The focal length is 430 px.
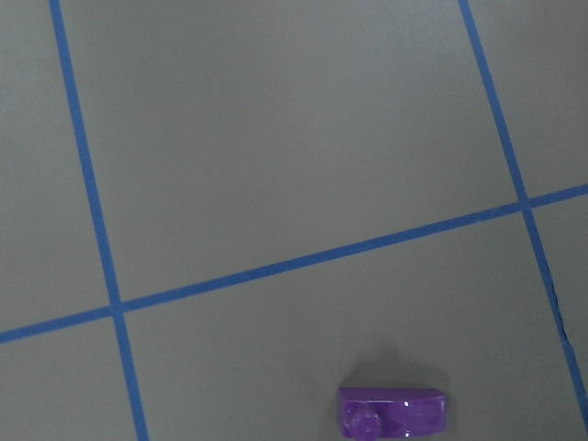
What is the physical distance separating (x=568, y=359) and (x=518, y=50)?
12.21 inches

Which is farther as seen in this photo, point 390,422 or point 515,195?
point 515,195

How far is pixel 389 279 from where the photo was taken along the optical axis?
406mm

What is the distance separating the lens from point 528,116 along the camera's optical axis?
1.403 ft

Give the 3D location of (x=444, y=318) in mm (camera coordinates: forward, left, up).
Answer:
(405, -142, -90)

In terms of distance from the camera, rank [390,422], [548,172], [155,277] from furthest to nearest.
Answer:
[548,172]
[155,277]
[390,422]

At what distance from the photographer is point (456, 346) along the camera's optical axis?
40.2 centimetres

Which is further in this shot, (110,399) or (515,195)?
(515,195)

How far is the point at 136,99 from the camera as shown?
0.411m

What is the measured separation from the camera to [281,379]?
39.2 centimetres

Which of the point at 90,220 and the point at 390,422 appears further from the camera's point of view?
the point at 90,220

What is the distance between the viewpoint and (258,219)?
1.330 ft

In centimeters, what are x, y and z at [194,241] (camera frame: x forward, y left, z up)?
(40.1, 9.4, -1.7)

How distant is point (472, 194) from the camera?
417mm

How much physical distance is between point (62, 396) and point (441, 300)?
35.8cm

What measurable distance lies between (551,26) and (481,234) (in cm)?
23.2

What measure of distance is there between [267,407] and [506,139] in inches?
13.62

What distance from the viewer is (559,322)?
0.411 m

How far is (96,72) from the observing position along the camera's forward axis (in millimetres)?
411

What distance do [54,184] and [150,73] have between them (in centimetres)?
13.8

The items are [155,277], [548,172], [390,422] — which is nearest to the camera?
[390,422]

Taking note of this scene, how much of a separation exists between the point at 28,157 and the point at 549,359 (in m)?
0.529

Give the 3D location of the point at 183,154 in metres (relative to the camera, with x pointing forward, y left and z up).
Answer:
(0.408, 0.106, 0.065)
